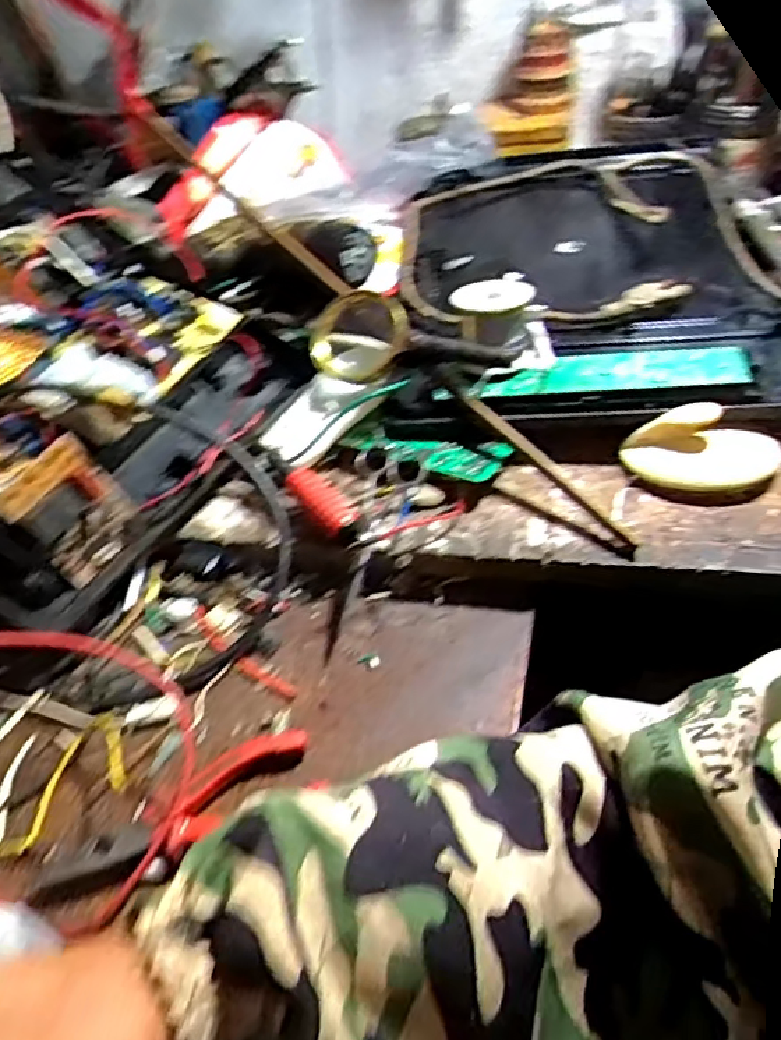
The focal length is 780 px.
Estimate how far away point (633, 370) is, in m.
0.547
